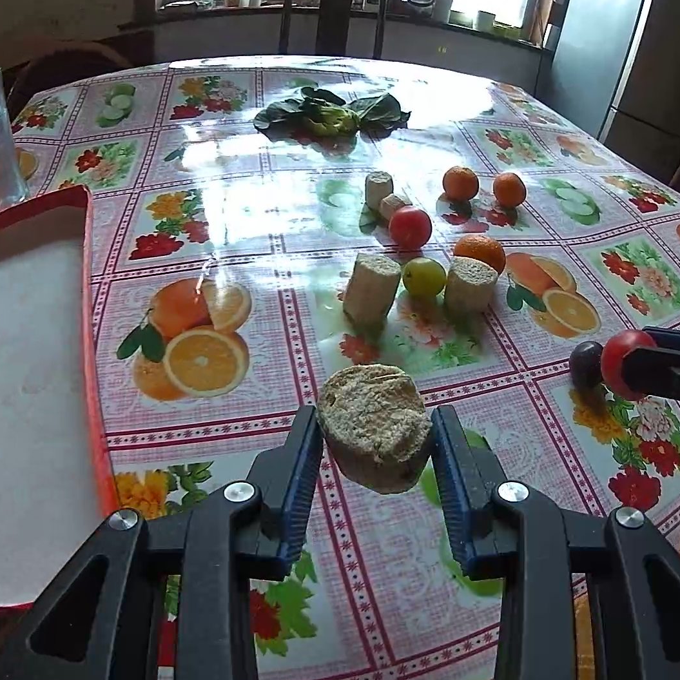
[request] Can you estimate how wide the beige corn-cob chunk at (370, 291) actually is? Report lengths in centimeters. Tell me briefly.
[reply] 2.7cm, roughly.
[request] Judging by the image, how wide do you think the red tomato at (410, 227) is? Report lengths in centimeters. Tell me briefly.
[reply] Around 3.1cm, I'd say.
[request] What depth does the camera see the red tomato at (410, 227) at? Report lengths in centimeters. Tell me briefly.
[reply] Estimated at 27.5cm.
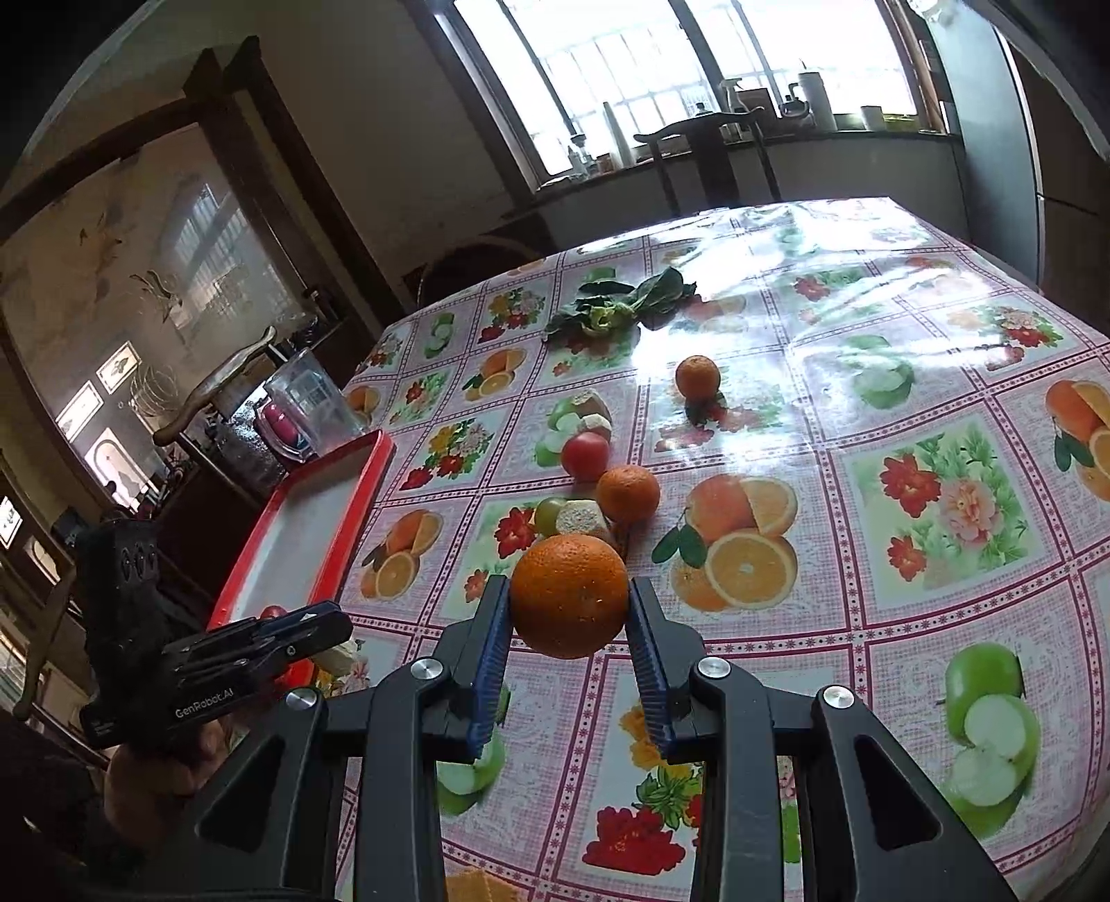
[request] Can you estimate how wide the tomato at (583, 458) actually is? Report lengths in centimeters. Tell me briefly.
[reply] 3.1cm, roughly.
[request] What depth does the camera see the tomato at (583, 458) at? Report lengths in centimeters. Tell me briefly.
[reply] Estimated at 28.1cm.
